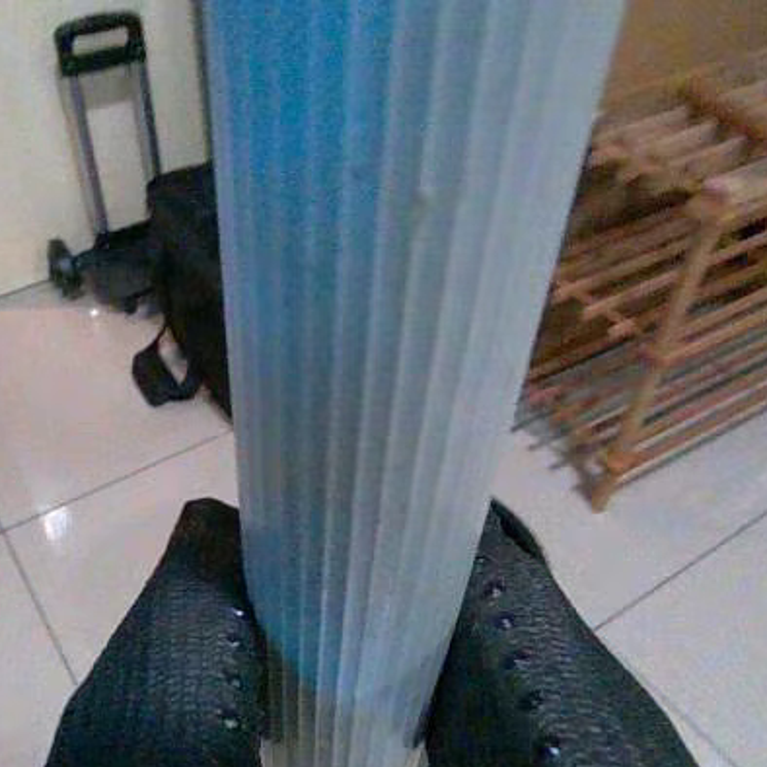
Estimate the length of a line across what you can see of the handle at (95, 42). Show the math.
Actual span ≈ 13.4 cm
Edge pixels: (56, 50), (140, 33)
Span in the image = √((140 − 56)² + (50 − 33)²) = 86 px
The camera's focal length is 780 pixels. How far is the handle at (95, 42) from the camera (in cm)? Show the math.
Distance from the camera = focal length × actual span ÷ span in the image = 780 × 13.4 ÷ 86 = 121.5 cm
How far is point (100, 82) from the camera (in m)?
1.25
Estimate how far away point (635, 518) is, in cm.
98.3
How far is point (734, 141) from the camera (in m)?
0.79
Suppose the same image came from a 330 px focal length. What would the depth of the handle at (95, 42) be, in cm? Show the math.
Distance from the camera = focal length × actual span ÷ span in the image = 330 × 13.4 ÷ 86 = 51.4 cm
